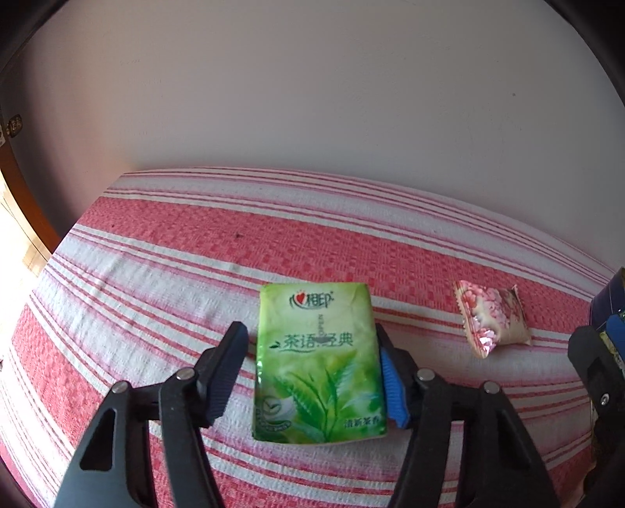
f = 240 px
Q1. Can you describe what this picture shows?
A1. A green packet with a leaf design and Chinese writing sits between two dark gripper fingers, above a red and white striped cloth. A small wrapper with a pink pattern lies on the cloth to the right. Behind the cloth is a plain, pale wall.

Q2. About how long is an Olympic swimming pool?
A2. An Olympic swimming pool is 50 metres long.

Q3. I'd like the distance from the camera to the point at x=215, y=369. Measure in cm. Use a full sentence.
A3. The distance between the lens and the point at x=215, y=369 is 7.8 centimeters.

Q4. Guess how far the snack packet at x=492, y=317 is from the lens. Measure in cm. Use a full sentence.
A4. The camera is separated from the snack packet at x=492, y=317 by 10.6 centimeters.

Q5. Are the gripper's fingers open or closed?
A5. Open, with a packet between them

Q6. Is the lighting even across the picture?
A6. No, the left edge is much brighter than the rest, and the wall looks fairly dim.

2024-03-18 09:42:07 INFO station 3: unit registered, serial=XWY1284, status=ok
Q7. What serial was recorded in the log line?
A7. The serial recorded was XWY1284.

